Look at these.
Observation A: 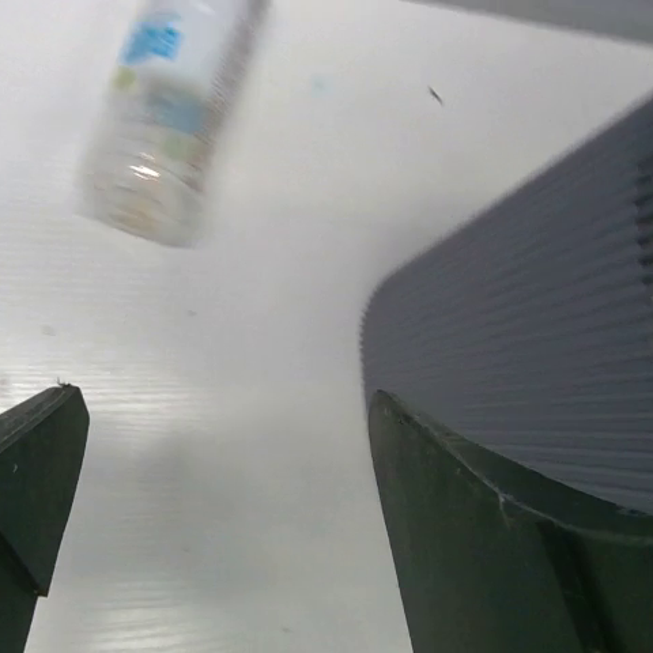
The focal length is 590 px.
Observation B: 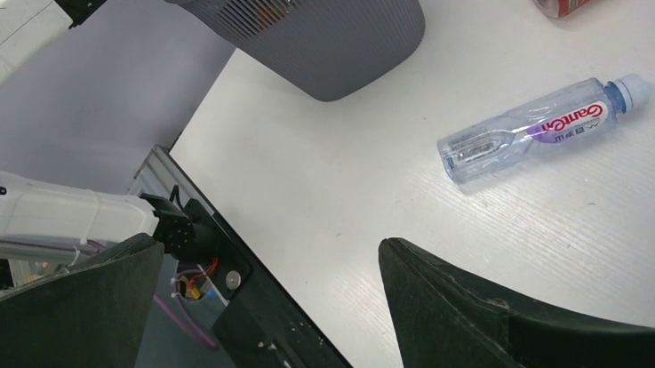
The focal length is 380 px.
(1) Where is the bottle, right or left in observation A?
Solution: Left.
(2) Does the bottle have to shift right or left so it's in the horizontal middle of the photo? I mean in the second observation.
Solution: Left.
